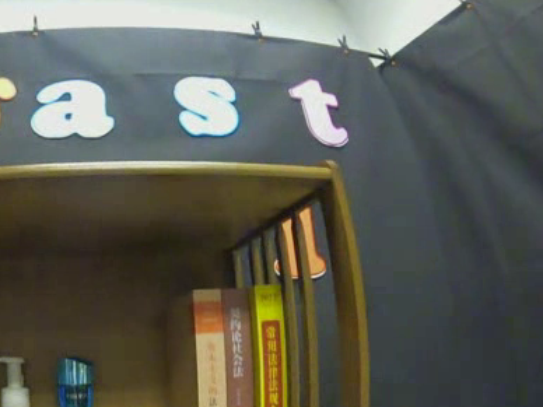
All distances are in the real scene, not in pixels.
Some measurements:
Tell me the distance between pixel x=231, y=259 and pixel x=440, y=242. Roughly is fine.
1.1 m
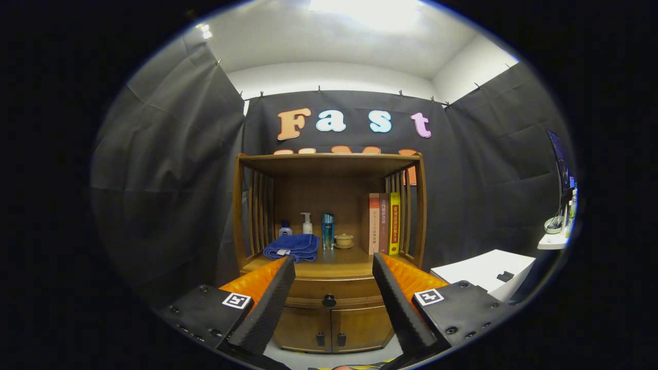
Tell me the distance between the folded blue towel seen at x=292, y=247 and the slatted wooden hutch seen at x=329, y=164. Roughly is fine.
0.4 m
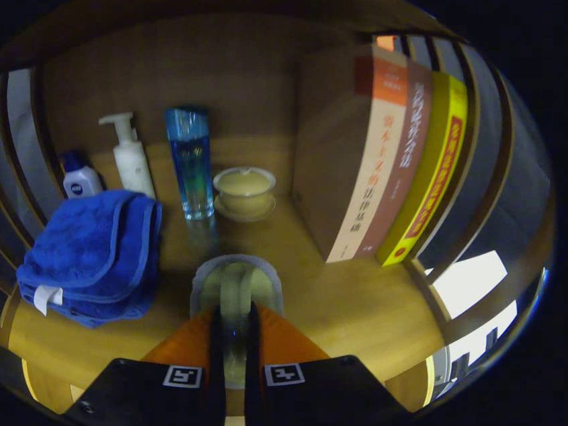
Tell me the distance between pixel x=288, y=266 and pixel x=347, y=130. Roughly is fine.
0.2 m
